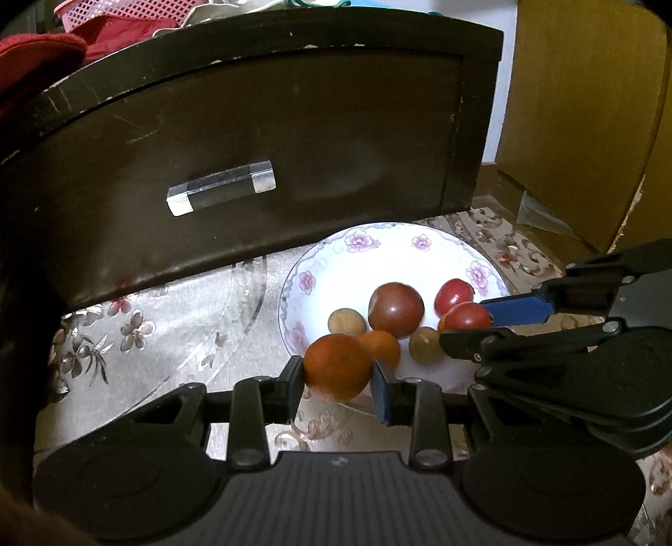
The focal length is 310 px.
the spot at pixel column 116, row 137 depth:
17.4 centimetres
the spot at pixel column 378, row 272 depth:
28.3 centimetres
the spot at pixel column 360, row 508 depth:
4.5 centimetres
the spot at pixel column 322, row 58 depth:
18.8 centimetres
